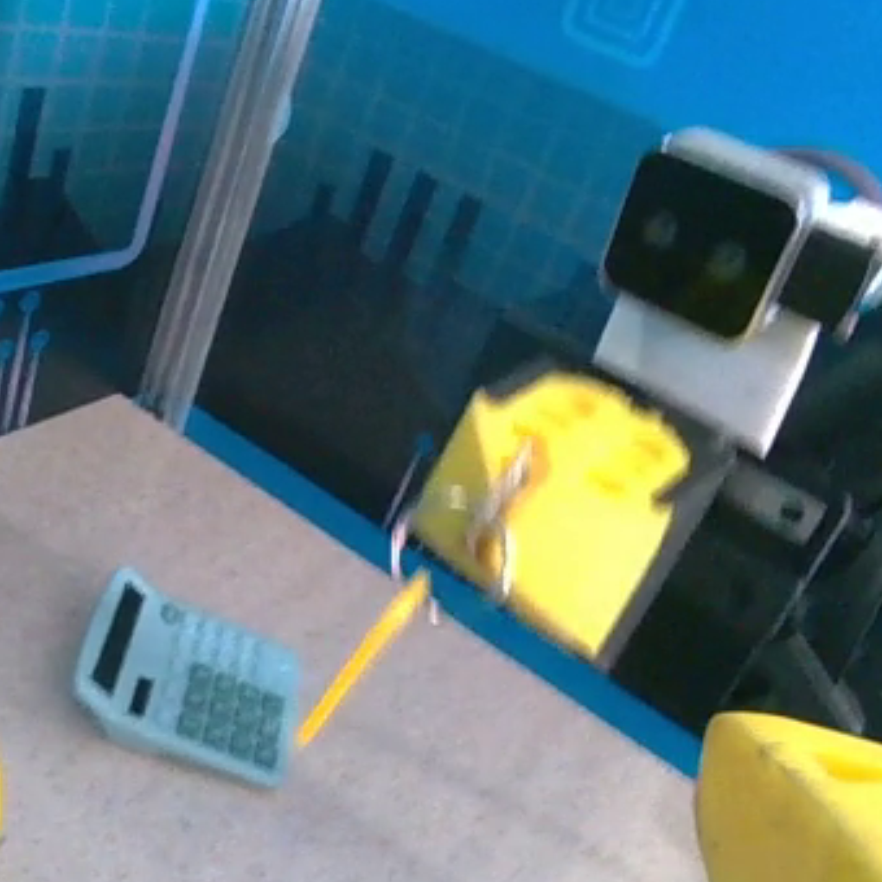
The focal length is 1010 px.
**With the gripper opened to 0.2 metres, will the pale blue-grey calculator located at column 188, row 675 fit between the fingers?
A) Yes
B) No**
A) Yes

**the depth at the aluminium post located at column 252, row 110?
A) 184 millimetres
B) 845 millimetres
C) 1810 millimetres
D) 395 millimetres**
B) 845 millimetres

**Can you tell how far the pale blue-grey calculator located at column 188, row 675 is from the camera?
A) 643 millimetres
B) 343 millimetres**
A) 643 millimetres

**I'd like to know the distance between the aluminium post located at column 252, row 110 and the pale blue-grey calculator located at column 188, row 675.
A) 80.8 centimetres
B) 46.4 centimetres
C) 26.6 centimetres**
B) 46.4 centimetres

